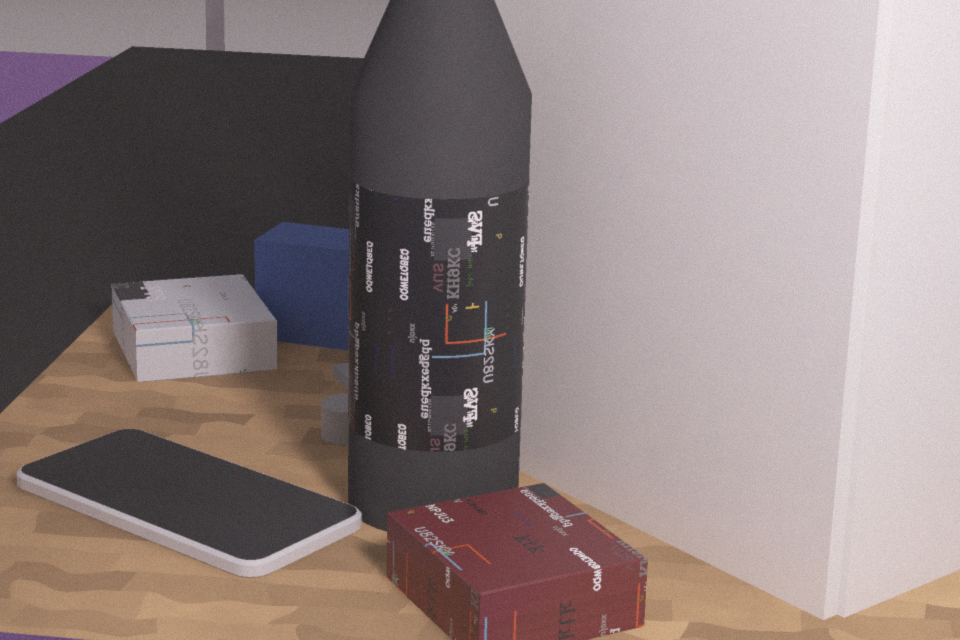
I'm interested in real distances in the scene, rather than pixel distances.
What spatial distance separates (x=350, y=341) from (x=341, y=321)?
221 mm

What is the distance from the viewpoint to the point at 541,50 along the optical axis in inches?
32.86

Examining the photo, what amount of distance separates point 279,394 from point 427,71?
0.269 metres

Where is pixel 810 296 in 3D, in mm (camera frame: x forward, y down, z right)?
(739, -9, 126)

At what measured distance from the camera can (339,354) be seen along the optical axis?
3.436ft

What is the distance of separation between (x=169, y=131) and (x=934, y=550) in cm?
89.4

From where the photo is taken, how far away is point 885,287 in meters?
0.728

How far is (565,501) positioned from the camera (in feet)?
2.605

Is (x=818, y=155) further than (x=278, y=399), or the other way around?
(x=278, y=399)

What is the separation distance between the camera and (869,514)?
0.760 m

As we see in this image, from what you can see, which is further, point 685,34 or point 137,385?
point 137,385

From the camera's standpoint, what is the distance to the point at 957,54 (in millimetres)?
719

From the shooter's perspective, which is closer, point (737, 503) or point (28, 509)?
point (737, 503)

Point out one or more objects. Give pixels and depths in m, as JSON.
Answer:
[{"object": "phone", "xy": [191, 502], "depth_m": 0.837}, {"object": "block", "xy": [305, 283], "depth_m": 1.049}]

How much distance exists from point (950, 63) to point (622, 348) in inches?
7.56

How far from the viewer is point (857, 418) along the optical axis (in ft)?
2.437

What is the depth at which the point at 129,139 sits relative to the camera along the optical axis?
59.42 inches

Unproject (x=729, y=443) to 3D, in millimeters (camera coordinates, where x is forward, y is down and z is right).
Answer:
(788, 50, 102)
